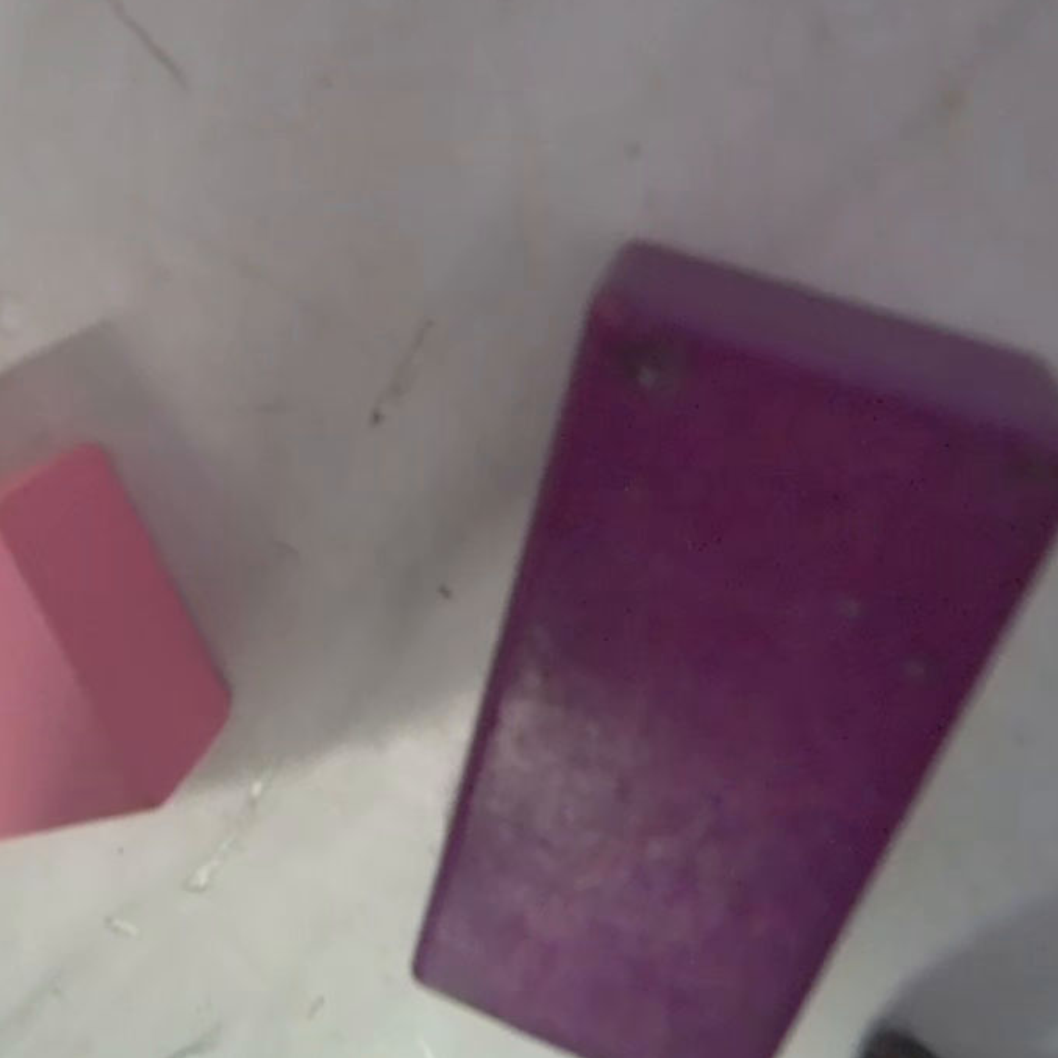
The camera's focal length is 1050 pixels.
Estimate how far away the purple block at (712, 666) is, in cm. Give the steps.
Real size ~ 2.9 cm
Opposite edges: (516, 576), (931, 766)
Size in pixels = sqrt((931 - 516)**2 + (766 - 576)**2) = 456 px
Distance from the camera = focal length * real size / size in pixels = 1050 * 2.9 / 456 = 6.7 cm
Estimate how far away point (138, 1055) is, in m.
0.134
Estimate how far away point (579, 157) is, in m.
0.073
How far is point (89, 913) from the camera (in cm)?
12.6
